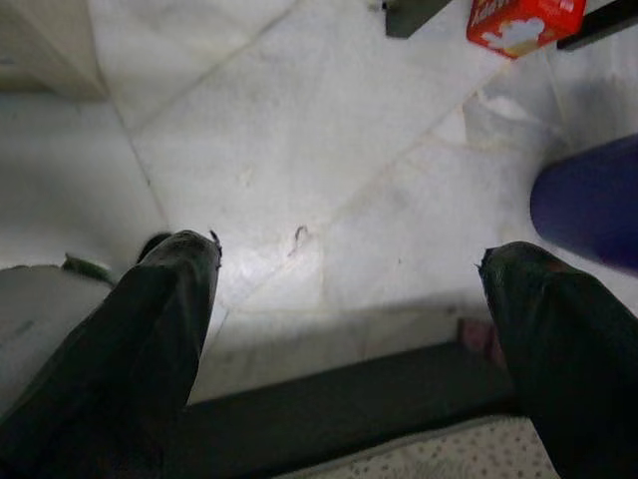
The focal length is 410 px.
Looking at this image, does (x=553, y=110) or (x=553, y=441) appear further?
(x=553, y=110)

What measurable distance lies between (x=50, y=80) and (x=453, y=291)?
665mm

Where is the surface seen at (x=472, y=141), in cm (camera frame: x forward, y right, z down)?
(69.6, 26.6, -16.7)

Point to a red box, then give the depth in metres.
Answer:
(523, 20), 0.579 metres

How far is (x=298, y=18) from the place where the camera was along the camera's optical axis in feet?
1.940

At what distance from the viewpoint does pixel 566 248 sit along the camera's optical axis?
28.20 inches

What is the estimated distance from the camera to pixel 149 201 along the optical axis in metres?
0.566

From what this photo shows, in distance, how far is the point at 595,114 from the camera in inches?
30.41

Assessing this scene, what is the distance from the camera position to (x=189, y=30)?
55.6 cm

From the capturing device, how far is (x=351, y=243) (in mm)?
659

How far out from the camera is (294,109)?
60.6 centimetres

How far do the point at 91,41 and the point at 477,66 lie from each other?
1.924 feet

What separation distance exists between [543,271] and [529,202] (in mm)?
761

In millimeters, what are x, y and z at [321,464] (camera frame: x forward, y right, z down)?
(462, 2, 263)

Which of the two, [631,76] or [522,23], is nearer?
[522,23]

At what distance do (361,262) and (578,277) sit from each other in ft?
1.957

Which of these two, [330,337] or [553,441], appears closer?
[553,441]

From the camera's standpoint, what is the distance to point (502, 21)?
594 millimetres
